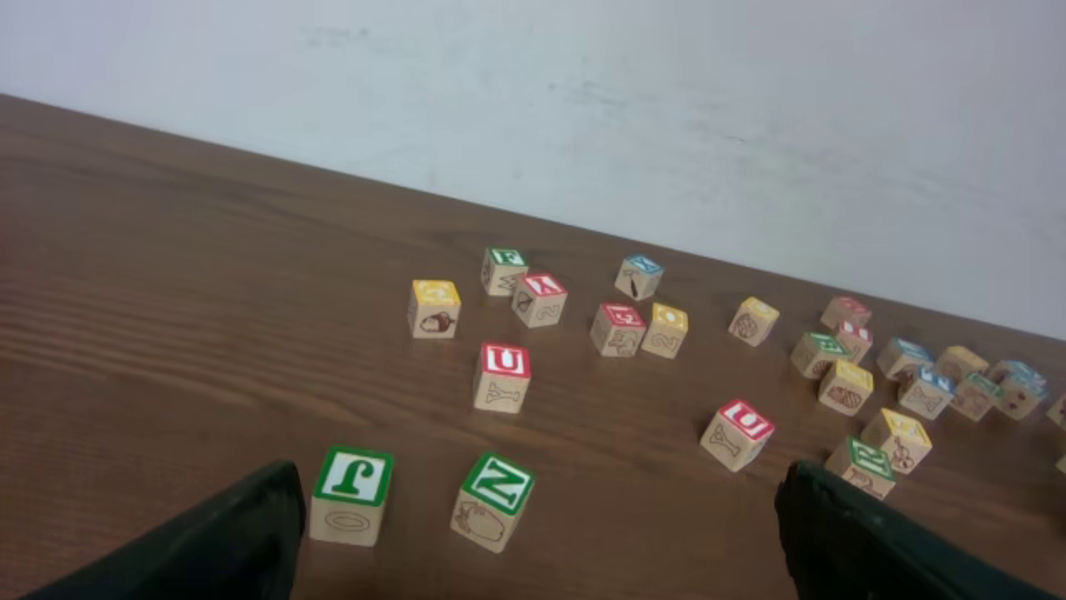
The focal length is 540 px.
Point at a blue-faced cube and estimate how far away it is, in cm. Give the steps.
Location: (642, 272)
Opposite edges: (621, 268), (657, 286)
Size in the image = √((657 - 621)² + (286 - 268)²) = 40 px
Real size ≈ 3.7 cm
Distance = focal length · real size / size in the image = 540 · 3.7 / 40 = 50.0 cm
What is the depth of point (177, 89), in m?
0.546
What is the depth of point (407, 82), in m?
0.545
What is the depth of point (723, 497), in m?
0.330
